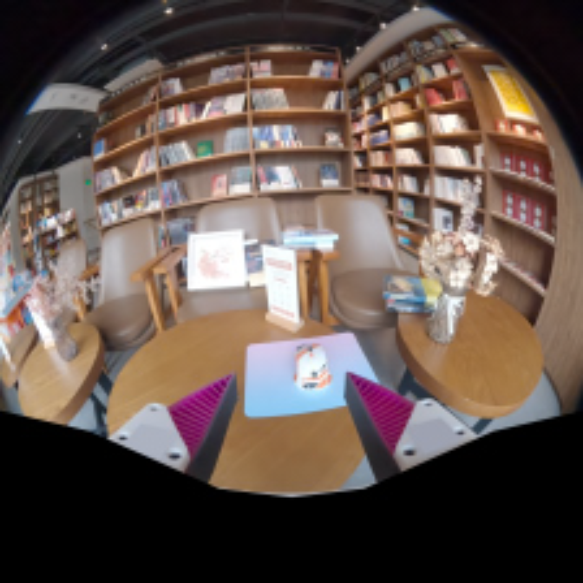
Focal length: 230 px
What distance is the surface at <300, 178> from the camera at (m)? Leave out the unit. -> 2.013
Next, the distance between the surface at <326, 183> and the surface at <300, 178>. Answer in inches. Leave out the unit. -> 10.7
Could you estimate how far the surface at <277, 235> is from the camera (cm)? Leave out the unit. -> 112.2
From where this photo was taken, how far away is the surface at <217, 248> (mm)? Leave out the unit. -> 1060
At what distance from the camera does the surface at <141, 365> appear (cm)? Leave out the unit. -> 45.9
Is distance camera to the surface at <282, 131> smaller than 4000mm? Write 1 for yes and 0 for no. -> 1
